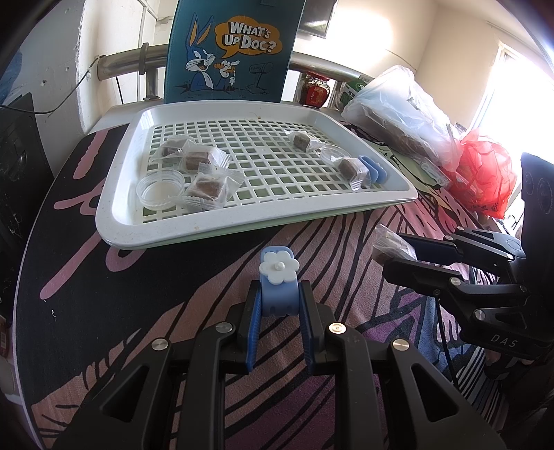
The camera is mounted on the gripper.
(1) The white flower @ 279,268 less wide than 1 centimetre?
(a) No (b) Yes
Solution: a
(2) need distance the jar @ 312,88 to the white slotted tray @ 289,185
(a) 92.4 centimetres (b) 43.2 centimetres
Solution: b
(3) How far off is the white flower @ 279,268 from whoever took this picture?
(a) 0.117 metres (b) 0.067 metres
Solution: a
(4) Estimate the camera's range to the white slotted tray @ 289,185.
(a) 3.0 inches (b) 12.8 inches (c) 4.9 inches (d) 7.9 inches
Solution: d
